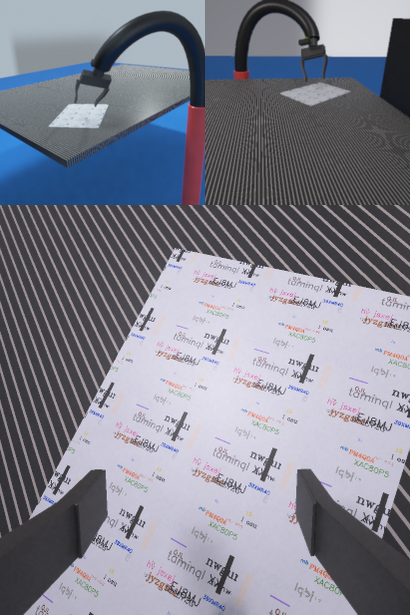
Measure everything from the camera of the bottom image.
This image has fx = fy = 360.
Prompt: Estimate the sideways and vertical offset of the sheet of paper from the gripper's line of sight. Answer in meters.
Response: right: 0.019 meters, then up: 0.005 meters

Prompt: Along the line the hand is pointing, how far ahead of the fingertips does the sheet of paper lie (meters)?
Response: 0.062 meters

